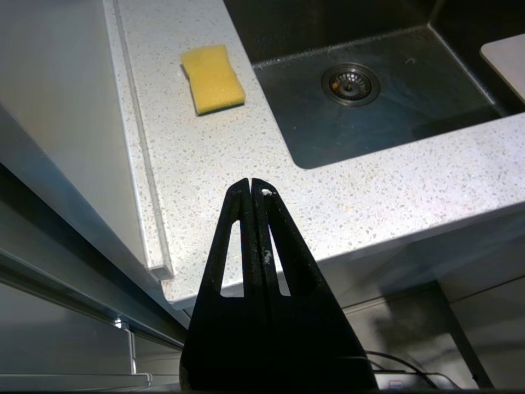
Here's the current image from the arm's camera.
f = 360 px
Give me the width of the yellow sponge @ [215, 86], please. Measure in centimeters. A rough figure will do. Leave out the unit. 5
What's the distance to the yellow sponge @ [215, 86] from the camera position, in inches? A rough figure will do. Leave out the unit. 16
